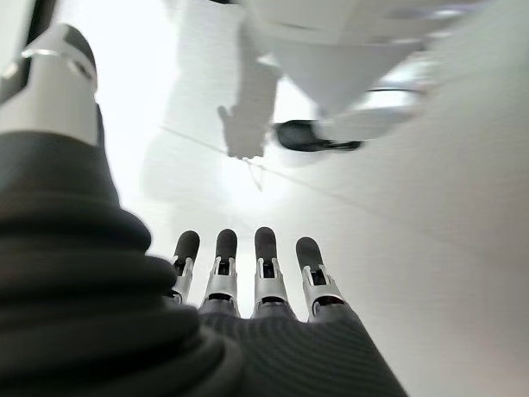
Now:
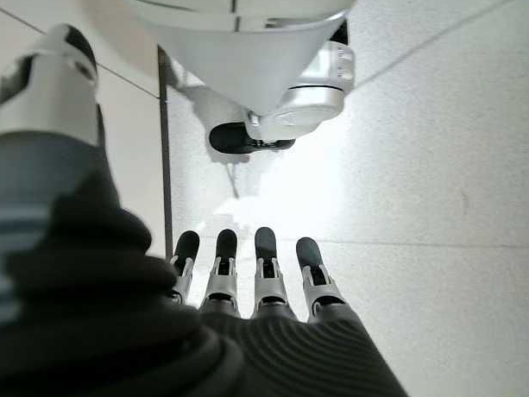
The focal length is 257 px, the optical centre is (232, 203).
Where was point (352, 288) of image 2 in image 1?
[203, 186]
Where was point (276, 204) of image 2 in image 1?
[159, 81]
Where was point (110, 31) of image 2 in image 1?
out of view
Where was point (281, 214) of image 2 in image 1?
[161, 93]
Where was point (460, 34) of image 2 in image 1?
out of view
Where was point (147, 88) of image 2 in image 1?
out of view
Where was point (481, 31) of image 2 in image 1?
out of view
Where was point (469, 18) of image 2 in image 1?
out of view
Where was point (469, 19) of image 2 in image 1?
out of view
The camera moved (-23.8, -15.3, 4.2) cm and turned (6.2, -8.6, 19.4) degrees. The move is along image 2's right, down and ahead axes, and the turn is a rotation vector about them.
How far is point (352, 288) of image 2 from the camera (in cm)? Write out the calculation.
In image 1: (203, 186)
Lens distortion: small
With the camera's turn undone = (203, 186) rotated by (-6.2, 8.6, -19.4) degrees = (242, 217)
Parallax in x = 242 - 352 = -110 px
Pixels from centre = 242 - 232 = 10 px
Depth = (focal length * move right - pixels from centre * move ahead) / parallax = (257 * (-23.8) - 10 * 4.2) / (-110) = (-6116.6 - 42) / (-110) = -6158.6 / (-110) = 56.0 cm
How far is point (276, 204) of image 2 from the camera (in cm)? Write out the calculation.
In image 1: (159, 81)
Lens distortion: small
With the camera's turn undone = (159, 81) rotated by (-6.2, 8.6, -19.4) degrees = (172, 139)
Parallax in x = 172 - 276 = -104 px
Pixels from centre = 172 - 232 = -60 px
Depth = (focal length * move right - pixels from centre * move ahead) / parallax = (257 * (-23.8) - (-60) * 4.2) / (-104) = (-6116.6 - (-252)) / (-104) = -5864.6 / (-104) = 56.4 cm
